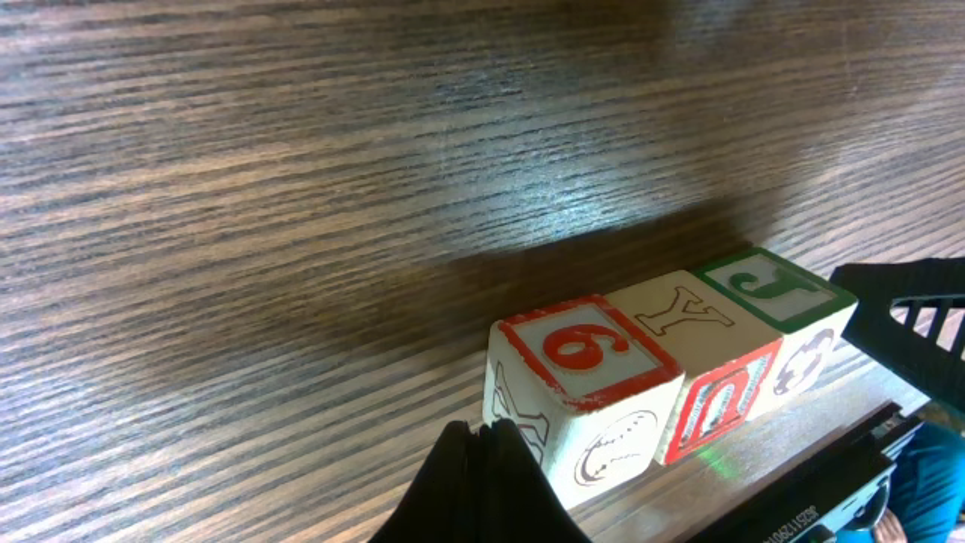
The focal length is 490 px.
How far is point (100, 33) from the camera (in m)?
0.052
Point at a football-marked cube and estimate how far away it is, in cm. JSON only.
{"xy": [584, 379], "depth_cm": 9.1}
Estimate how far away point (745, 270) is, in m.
0.128
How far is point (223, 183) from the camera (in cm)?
6.6
